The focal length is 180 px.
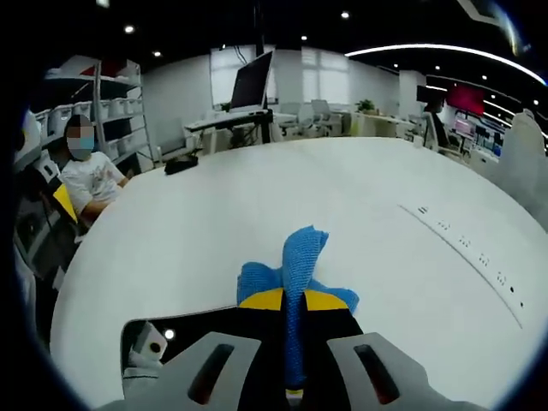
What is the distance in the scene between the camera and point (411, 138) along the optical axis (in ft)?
11.125

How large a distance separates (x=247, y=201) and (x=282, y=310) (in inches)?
7.57

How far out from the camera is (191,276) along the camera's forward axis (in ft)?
0.479

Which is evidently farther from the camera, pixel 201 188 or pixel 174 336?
pixel 201 188

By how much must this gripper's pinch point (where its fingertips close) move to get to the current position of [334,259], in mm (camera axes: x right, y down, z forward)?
(35, -9, 33)

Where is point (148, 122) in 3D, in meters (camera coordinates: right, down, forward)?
(-3.450, -2.201, 3.174)

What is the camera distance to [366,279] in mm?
137

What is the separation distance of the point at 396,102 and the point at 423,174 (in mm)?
6386

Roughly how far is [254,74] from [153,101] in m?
4.538

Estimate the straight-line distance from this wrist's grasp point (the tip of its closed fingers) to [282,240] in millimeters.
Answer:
65

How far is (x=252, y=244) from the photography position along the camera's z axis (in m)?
0.183

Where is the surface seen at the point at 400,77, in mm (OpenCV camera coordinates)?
(3687, -4247, 3690)

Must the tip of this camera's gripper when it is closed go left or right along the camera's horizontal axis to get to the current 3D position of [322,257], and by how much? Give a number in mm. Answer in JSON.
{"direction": "right", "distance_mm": 24}

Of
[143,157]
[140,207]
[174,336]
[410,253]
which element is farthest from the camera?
[143,157]

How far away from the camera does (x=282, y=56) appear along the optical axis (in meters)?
3.333

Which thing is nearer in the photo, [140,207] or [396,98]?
[140,207]

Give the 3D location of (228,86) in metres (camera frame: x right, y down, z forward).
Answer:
(-1.412, -3.072, 3.535)

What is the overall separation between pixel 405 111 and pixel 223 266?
622.4 cm

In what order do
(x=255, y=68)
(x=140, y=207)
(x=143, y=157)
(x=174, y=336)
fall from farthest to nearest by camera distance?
(x=143, y=157) > (x=255, y=68) > (x=140, y=207) > (x=174, y=336)

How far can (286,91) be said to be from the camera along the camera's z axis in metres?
3.810

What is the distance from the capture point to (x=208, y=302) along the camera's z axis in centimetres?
12.4

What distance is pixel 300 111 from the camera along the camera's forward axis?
4.029 metres

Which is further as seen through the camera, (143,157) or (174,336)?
(143,157)

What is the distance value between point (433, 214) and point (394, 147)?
0.446 metres

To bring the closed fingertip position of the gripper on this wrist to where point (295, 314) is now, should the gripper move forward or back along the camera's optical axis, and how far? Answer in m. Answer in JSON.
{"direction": "back", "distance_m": 0.037}

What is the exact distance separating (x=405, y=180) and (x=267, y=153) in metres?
0.349

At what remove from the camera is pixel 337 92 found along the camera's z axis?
404.7 cm
